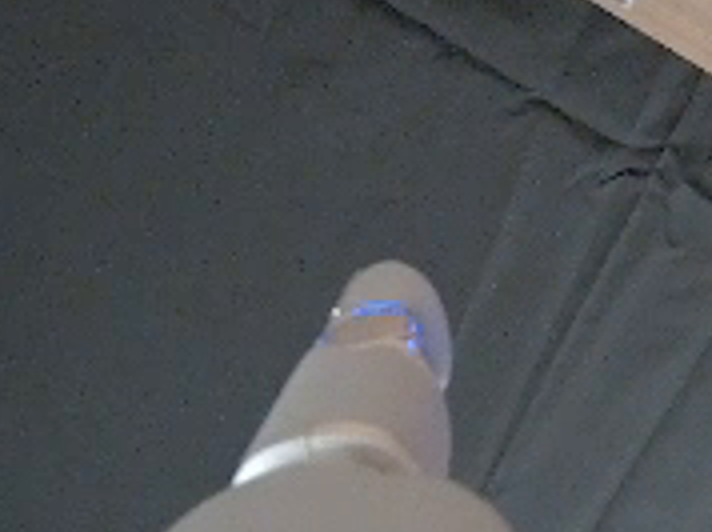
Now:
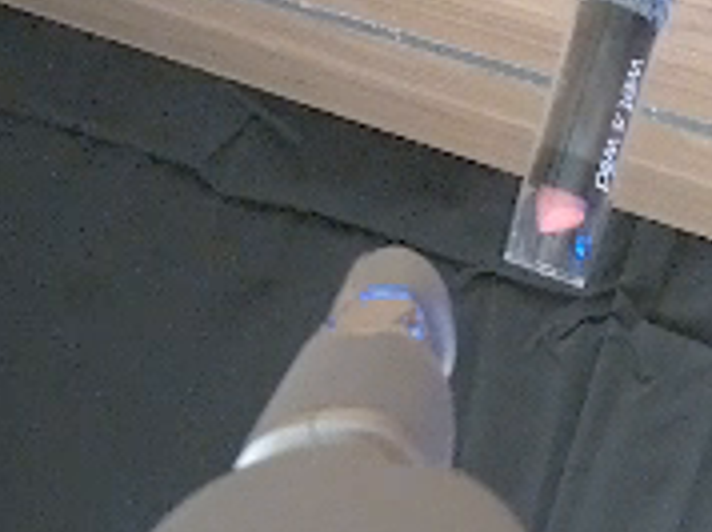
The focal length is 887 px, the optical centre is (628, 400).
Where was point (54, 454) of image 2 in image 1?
[88, 187]
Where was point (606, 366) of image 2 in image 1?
[639, 221]
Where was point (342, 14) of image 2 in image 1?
out of view
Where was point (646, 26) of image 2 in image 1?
out of view
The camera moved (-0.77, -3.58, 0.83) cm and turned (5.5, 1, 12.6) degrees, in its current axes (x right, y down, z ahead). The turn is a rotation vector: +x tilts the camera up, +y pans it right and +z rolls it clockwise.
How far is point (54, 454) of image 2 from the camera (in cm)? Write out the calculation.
Match in image 1: (88, 187)
Lens distortion: small, but non-square pixels can throw off triangulation
Depth ≈ 90.2 cm
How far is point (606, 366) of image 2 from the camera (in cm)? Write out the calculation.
Match in image 1: (639, 221)
Lens distortion: small, but non-square pixels can throw off triangulation
Depth ≈ 71.5 cm
